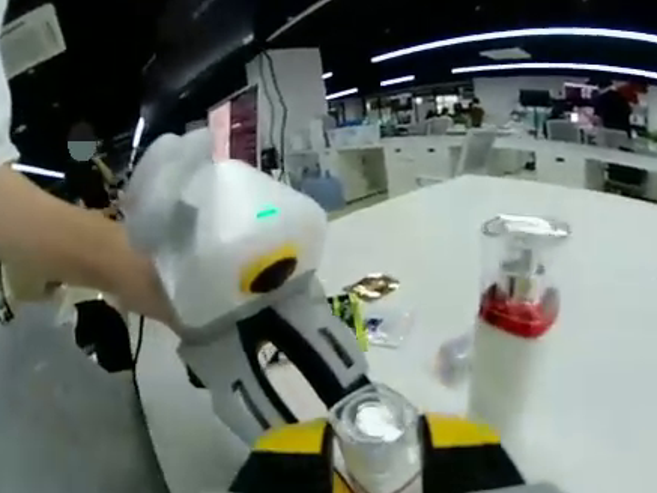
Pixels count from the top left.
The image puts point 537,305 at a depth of twelve centimetres.
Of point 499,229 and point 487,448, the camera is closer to point 487,448.
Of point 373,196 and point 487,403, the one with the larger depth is point 373,196.
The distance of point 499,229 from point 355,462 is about twelve centimetres.
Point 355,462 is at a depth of ten centimetres.
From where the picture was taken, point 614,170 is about two hundred two centimetres away.
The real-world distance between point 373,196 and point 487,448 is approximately four hundred one centimetres.
